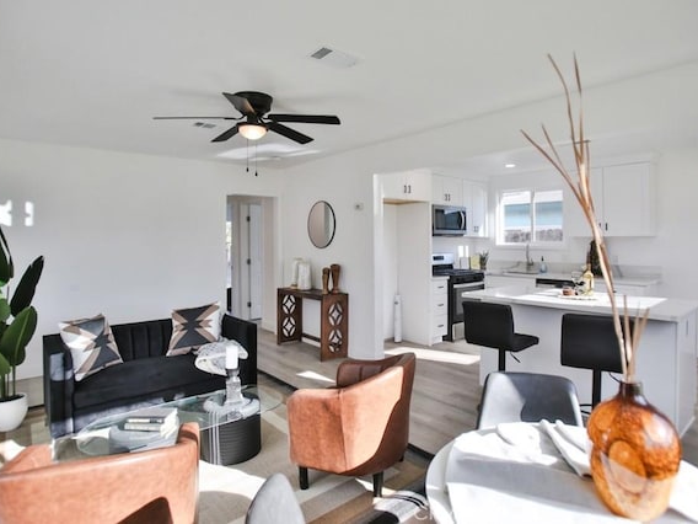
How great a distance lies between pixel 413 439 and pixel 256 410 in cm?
112

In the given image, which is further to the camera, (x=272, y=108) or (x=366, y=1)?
(x=272, y=108)

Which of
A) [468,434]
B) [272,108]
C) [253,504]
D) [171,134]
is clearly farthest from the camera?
[171,134]

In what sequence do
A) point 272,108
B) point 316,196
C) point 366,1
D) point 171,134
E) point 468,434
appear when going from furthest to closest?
point 316,196, point 171,134, point 272,108, point 366,1, point 468,434

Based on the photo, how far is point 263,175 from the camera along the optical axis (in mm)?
6207

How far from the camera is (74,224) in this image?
4.78 meters

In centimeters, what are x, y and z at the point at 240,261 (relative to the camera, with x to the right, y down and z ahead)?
(-193, -1, 766)

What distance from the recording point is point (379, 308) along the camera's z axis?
195 inches

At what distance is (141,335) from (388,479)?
2.58m

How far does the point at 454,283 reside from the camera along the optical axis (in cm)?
595

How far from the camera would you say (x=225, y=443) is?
271 centimetres

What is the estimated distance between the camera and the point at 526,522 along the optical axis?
113 cm

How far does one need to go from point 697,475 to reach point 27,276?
435 cm

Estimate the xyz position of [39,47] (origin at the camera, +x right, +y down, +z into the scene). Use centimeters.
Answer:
(-170, -118, 238)

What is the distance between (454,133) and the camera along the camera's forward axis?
3894 mm

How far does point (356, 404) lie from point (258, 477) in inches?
36.7

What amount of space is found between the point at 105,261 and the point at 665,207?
22.1 feet

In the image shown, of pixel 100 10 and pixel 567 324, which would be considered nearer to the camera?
pixel 100 10

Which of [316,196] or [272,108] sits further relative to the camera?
[316,196]

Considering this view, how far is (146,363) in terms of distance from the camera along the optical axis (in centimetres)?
348

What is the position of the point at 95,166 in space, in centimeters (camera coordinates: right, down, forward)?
(-287, -108, 489)

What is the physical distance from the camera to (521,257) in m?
6.64

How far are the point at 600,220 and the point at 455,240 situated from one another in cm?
204
